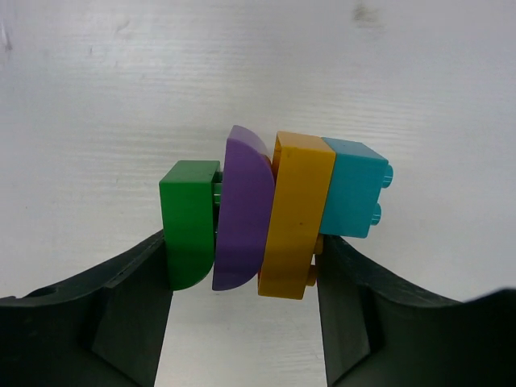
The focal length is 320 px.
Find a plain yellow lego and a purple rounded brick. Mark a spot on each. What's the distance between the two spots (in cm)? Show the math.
Plain yellow lego: at (303, 160), depth ≈ 10.6 cm
Purple rounded brick: at (247, 181), depth ≈ 10.9 cm
Difference across the image ≈ 2.0 cm
Depth difference = 10.9 - 10.6 = 0.3 cm
Straight-line distance = sqrt(difference across the image^2 + depth difference^2) = sqrt(2.0^2 + 0.3^2) = 2.0 cm
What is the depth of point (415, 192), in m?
0.204
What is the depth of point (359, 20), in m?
0.177
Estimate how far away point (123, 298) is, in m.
0.087
